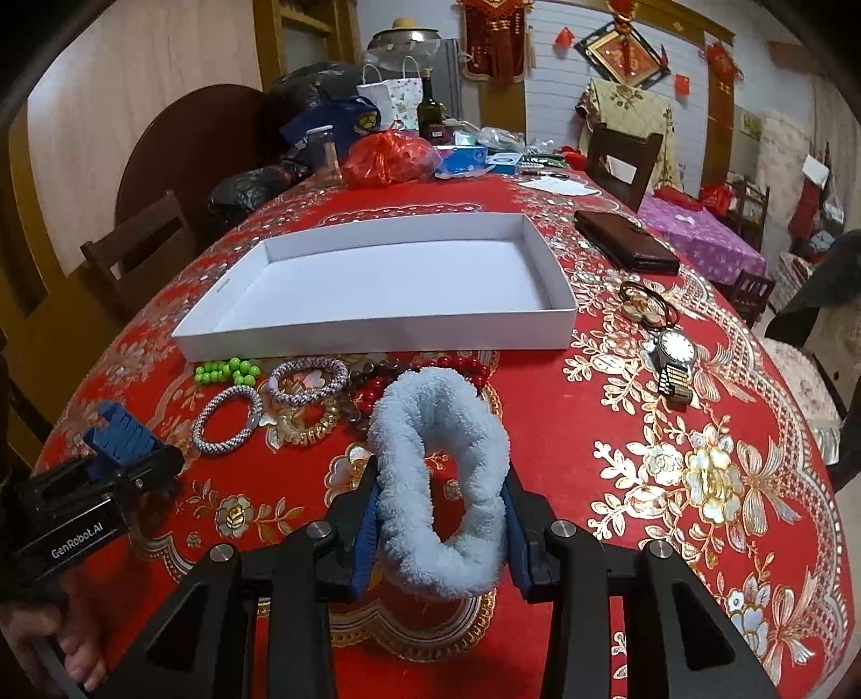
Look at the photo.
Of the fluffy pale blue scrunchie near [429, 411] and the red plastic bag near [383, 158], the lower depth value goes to the fluffy pale blue scrunchie.
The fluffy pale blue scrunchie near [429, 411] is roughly 37 millimetres across.
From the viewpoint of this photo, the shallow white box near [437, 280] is 301 millimetres away.
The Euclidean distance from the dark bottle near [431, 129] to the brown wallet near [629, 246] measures 798 millimetres.
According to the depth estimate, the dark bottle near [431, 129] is 783 millimetres from the camera.
